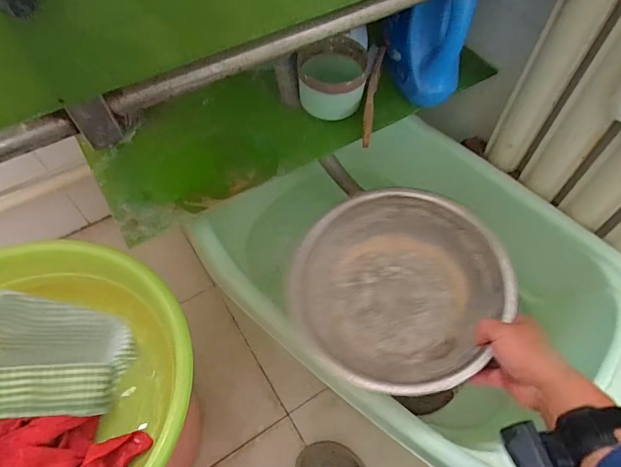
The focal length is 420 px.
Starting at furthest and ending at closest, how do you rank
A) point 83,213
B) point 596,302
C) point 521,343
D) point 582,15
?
point 83,213, point 596,302, point 582,15, point 521,343

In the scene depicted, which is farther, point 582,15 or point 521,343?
point 582,15

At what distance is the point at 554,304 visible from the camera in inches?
26.56

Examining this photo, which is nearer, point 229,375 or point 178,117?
point 178,117

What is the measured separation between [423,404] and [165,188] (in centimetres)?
52.8

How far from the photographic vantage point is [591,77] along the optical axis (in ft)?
1.887

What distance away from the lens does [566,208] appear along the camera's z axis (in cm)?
70.2

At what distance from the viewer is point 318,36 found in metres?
0.372

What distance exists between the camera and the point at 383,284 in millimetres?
593

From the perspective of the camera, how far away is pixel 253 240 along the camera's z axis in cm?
86.9

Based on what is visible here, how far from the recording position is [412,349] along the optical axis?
53.8 cm

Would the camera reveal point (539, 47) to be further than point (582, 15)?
Yes

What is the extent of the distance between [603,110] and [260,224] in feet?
1.983

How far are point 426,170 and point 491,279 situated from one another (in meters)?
0.349

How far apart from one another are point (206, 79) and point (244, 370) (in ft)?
1.922

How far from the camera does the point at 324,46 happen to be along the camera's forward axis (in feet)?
2.130

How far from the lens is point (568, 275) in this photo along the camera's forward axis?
659mm

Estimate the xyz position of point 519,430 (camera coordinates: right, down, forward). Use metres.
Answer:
(0.192, 0.180, 0.384)

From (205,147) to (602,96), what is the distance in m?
0.555

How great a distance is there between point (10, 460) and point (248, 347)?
0.414 metres

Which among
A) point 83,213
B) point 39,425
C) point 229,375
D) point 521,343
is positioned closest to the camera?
point 521,343

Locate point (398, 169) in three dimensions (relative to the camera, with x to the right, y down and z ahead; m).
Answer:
(0.176, -0.127, 0.839)

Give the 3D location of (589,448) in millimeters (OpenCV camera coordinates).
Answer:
(227, 175, 342)
